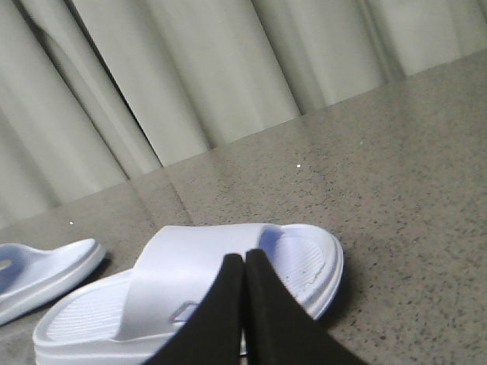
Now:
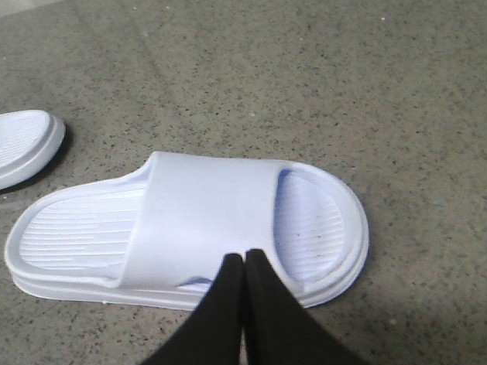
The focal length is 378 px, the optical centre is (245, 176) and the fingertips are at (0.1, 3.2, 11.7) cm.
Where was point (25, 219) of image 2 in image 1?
[58, 307]
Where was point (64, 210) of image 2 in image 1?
[89, 300]
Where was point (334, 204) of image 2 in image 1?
[315, 245]
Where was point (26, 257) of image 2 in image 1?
[51, 335]
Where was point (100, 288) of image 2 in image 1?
[105, 346]
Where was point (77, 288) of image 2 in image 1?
[87, 352]
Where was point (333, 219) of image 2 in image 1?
[314, 255]
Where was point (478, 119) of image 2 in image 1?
[443, 182]
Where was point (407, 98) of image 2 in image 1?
[383, 182]
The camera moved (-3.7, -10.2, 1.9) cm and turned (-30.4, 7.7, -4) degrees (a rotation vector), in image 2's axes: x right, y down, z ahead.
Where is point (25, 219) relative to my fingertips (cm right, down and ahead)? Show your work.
Same point in image 1: (58, 307)
Lens distortion: small
Corrected for the turn = (58, 307) rotated by (30.4, -7.7, 4) degrees = (-6, 87)
Shift in y = 87 - 219 = -132 px
Pixels from centre = 87 - 176 = -89 px
Depth = (focal length × move down - pixels from centre × move ahead) / shift = (378 × (-10.2) - (-89) × 1.9) / (-132) = (-3855.6 - (-169.1)) / (-132) = -3686.5 / (-132) = 27.9 cm
Right of the camera ≈ -16.0 cm
Down from the camera ≈ 3.1 cm
From the fingertips = (right, down, depth) - fingertips = (-16.0, 3.1, 27.9) - (0.1, 3.2, 11.7) = (-16.1, -0.1, 16.2) cm
Would closing now pinch that exact spot? no
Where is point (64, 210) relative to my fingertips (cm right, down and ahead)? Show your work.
Same point in image 1: (89, 300)
Lens distortion: small
Corrected for the turn = (89, 300) rotated by (30.4, -7.7, 4) degrees = (28, 82)
Shift in y = 82 - 210 = -128 px
Pixels from centre = 82 - 176 = -94 px
Depth = (focal length × move down - pixels from centre × move ahead) / shift = (378 × (-10.2) - (-94) × 1.9) / (-128) = (-3855.6 - (-178.6)) / (-128) = -3677 / (-128) = 28.7 cm
Right of the camera ≈ -13.6 cm
Down from the camera ≈ 2.6 cm
From the fingertips = (right, down, depth) - fingertips = (-13.6, 2.6, 28.7) - (0.1, 3.2, 11.7) = (-13.7, -0.6, 17.0) cm
Would closing now pinch that exact spot? no
